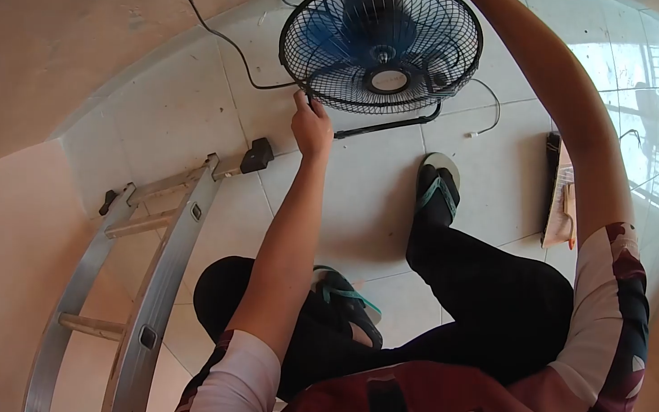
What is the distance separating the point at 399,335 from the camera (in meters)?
0.868

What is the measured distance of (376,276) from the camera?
74.6 centimetres

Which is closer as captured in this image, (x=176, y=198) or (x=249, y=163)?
(x=249, y=163)

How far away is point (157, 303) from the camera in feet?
1.087

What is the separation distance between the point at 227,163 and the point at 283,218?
268mm

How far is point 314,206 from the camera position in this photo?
0.456 metres

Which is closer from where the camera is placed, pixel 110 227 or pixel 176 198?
pixel 110 227

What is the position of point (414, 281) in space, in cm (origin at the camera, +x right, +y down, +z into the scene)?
(24.8, 22.0, 76.5)

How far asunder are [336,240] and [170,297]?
439 millimetres

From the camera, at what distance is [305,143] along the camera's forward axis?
53.0 centimetres

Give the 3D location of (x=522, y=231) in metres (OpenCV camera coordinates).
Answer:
(0.568, 0.078, 0.669)

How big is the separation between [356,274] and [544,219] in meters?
0.606

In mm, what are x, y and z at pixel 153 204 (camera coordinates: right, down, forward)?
(-511, -1, 690)

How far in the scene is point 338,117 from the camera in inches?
21.97

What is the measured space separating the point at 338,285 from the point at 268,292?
0.421 m

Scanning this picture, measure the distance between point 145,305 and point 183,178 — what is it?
1.283ft

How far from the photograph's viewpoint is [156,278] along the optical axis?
345 millimetres

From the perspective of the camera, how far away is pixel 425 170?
0.594m

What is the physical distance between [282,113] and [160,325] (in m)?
0.501

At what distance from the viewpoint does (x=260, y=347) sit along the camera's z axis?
0.276 meters
